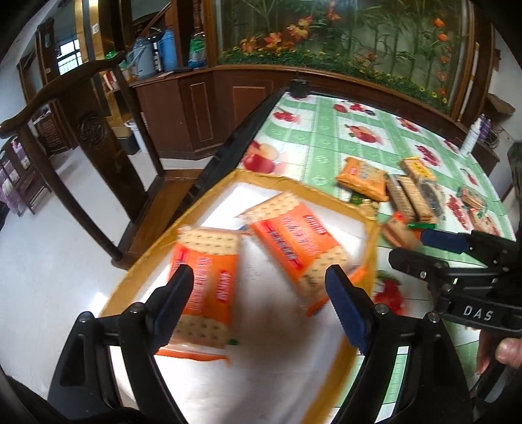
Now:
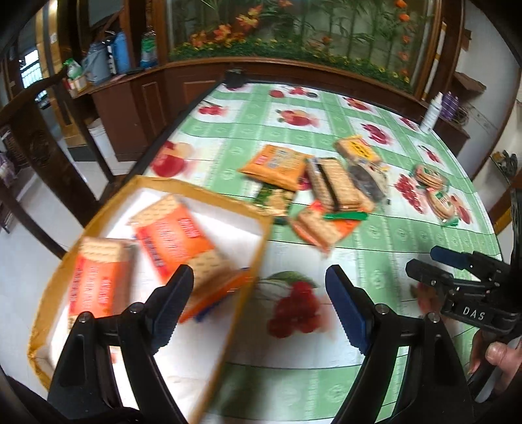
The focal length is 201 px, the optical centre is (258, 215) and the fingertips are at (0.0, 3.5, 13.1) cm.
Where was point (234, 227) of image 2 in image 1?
[339, 229]
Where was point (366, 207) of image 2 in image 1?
[433, 220]
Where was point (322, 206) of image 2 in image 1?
[403, 216]
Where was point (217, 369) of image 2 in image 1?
[338, 361]
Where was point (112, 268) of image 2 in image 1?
[230, 261]
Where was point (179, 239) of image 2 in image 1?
[308, 235]
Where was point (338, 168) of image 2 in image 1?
[412, 185]
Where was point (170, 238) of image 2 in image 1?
[299, 233]
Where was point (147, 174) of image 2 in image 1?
[241, 169]
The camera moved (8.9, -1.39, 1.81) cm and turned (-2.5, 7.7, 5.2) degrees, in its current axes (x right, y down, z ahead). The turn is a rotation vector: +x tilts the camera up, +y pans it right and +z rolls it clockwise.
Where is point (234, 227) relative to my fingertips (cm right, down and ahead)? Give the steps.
In image 1: (339, 229)
Lens distortion: small
With the camera's turn undone = (339, 229) rotated by (2.5, -7.7, -5.2) degrees = (309, 214)
Parallax in x = 309 - 234 = 75 px
Pixels from centre = 309 - 258 = 51 px
Depth = (focal length · move right - pixels from centre · move ahead) / parallax = (201 · 8.9 - 51 · 1.81) / 75 = (1788.9 - 92.31) / 75 = 1696.59 / 75 = 22.6 cm
Right of the camera = (x - centre x) · depth / focal length = (234 - 258) · 22.6 / 201 = -2.7 cm
Down from the camera = (y - centre y) · depth / focal length = (227 - 215) · 22.6 / 201 = 1.3 cm
From the fingertips = (right, down, depth) - fingertips = (-2.7, 1.3, 22.6) - (0.0, 3.5, 13.1) = (-2.7, -2.2, 9.5) cm
If I closed now, would that point be between the fingertips? no
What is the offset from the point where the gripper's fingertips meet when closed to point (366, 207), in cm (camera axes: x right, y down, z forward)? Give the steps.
In image 1: (433, 220)
Lens distortion: too large to triangulate
Depth ≈ 23.0 cm
Right of the camera ≈ 13.7 cm
Down from the camera ≈ -1.0 cm
From the fingertips = (right, down, depth) - fingertips = (13.7, -1.0, 23.0) - (0.0, 3.5, 13.1) = (13.7, -4.5, 9.9) cm
If I closed now, would that point be between the fingertips? no
